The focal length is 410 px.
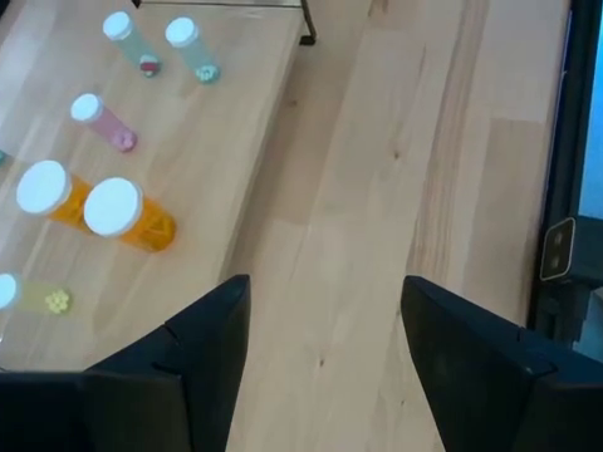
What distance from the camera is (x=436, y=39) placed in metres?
0.420

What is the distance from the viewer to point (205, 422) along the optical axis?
69mm

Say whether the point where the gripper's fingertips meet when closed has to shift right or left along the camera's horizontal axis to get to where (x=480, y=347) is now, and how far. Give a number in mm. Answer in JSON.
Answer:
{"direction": "right", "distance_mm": 24}

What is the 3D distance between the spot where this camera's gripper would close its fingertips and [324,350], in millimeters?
248

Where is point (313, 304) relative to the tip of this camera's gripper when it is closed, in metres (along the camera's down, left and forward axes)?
(0.049, -0.003, 0.247)

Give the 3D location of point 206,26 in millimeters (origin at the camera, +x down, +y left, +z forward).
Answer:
(-210, 100, 424)

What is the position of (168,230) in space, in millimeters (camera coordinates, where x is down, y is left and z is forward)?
(4, 114, 345)

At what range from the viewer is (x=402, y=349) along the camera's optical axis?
33.2cm

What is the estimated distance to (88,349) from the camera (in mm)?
335

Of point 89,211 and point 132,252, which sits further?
point 132,252

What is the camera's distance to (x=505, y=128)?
377 mm

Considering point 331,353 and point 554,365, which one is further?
point 331,353

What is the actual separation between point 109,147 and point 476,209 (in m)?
0.352

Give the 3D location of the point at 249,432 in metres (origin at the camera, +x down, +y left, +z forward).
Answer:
(0.171, 0.044, 0.333)

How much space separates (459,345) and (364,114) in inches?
14.05

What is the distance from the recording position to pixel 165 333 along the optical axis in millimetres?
72

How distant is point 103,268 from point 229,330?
0.320 metres

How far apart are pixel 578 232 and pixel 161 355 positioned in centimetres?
30.6

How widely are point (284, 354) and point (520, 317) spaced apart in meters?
0.194

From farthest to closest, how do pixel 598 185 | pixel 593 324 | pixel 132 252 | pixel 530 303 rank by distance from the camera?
pixel 598 185, pixel 593 324, pixel 132 252, pixel 530 303

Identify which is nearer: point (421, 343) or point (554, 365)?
point (554, 365)

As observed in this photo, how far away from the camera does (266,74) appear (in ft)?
1.278

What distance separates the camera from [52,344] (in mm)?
342

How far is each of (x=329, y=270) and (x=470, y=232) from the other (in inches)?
4.92

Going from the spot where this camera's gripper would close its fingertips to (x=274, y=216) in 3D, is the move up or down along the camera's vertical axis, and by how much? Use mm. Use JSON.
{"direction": "up", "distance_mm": 29}

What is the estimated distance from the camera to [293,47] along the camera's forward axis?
0.396 metres

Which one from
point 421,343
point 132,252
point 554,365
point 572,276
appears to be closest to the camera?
point 554,365
